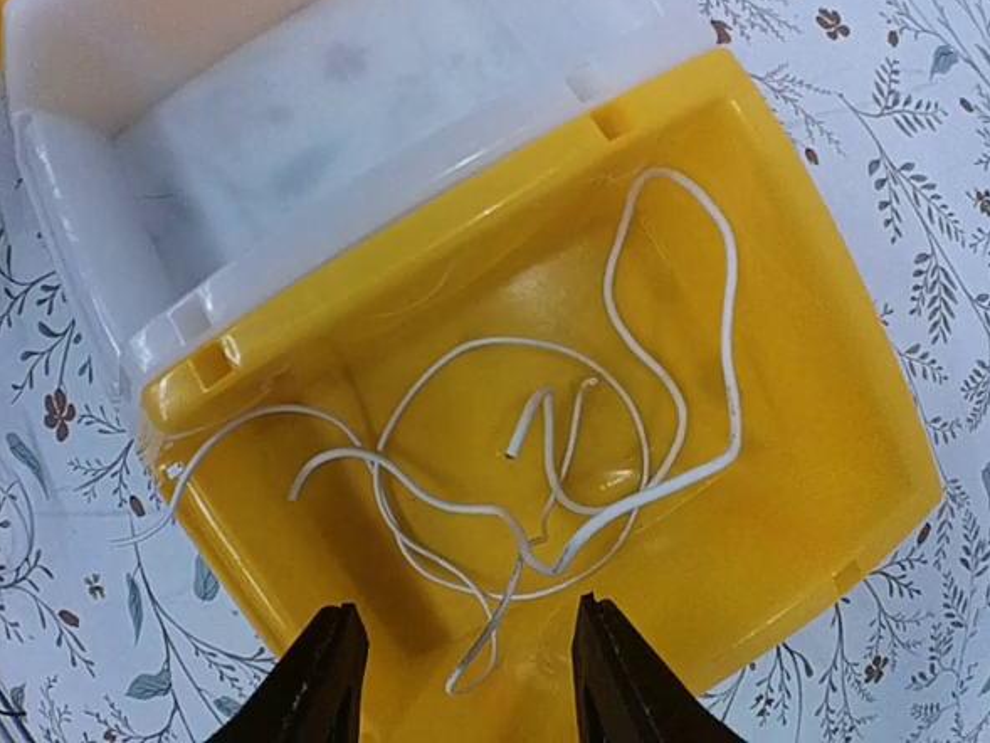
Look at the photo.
The distance separating the yellow plastic bin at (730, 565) from the fingertips is 7 cm.
